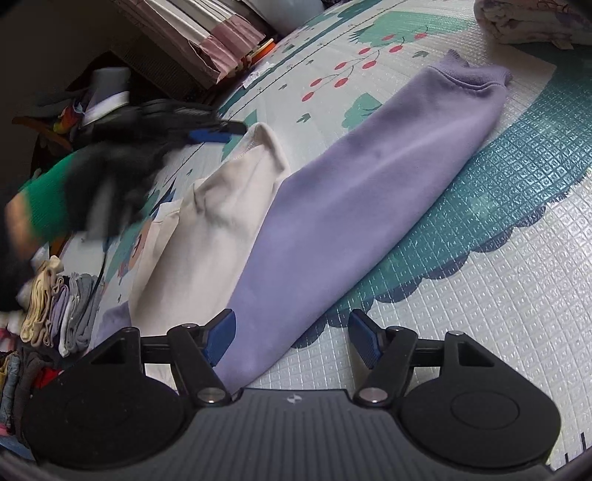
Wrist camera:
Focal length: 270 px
At which pixel can you see a cream garment, and how far away, in cm? Write null for anything that's not in the picture.
=> (214, 221), 32.4 cm
Is the play mat at (481, 315) in excess of 6.7 cm from the lens? Write null for anything that's not in the picture.
=> yep
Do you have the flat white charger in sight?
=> nope
